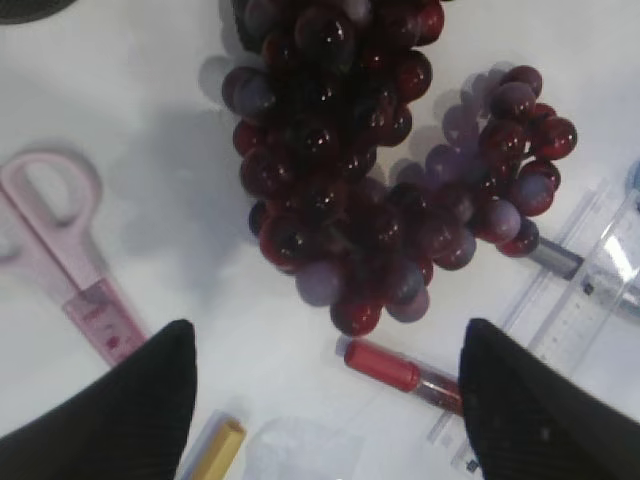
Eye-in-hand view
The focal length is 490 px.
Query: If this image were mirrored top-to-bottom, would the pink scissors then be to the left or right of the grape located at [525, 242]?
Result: Left
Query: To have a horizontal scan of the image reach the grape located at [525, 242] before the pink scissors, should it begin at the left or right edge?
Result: Right
